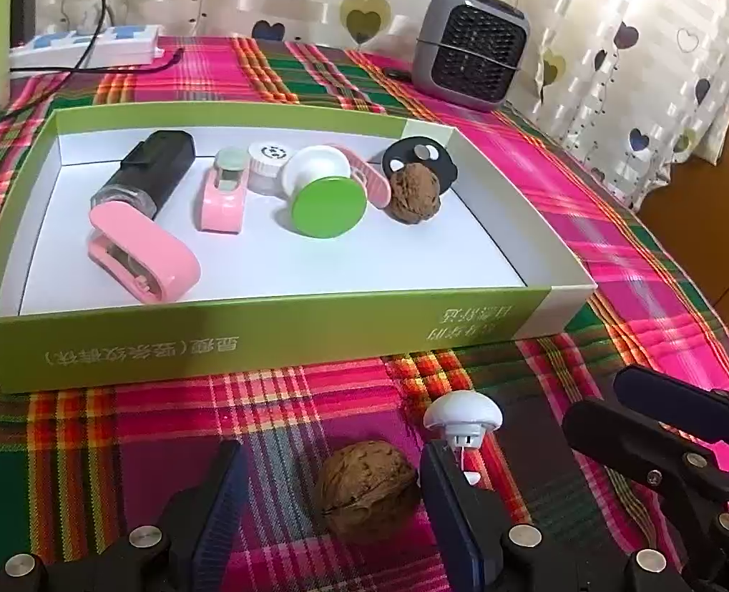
<question>Less than 100 cm from the camera: is that where the surface at <353, 40> is?
A) Yes B) No</question>
<answer>A) Yes</answer>
<question>Less than 9 cm from the camera: is that where the surface at <582, 502> is?
A) No B) Yes</question>
<answer>A) No</answer>
<question>Less than 30 cm from the camera: is that where the surface at <321, 265> is?
A) No B) Yes</question>
<answer>B) Yes</answer>
<question>Less than 170 cm from the camera: is that where the surface at <604, 136> is?
A) Yes B) No</question>
<answer>A) Yes</answer>
<question>Less than 11 cm from the camera: is that where the surface at <314, 397> is?
A) No B) Yes</question>
<answer>A) No</answer>
<question>Less than 100 cm from the camera: is that where the surface at <320, 36> is?
A) No B) Yes</question>
<answer>B) Yes</answer>
<question>More than 45 cm between the camera and the surface at <495, 282>?
A) No B) Yes</question>
<answer>A) No</answer>
<question>How far apart are the surface at <582, 502> and the surface at <495, 282> in real space, point to point?
A) 11.6 cm B) 6.7 cm</question>
<answer>A) 11.6 cm</answer>
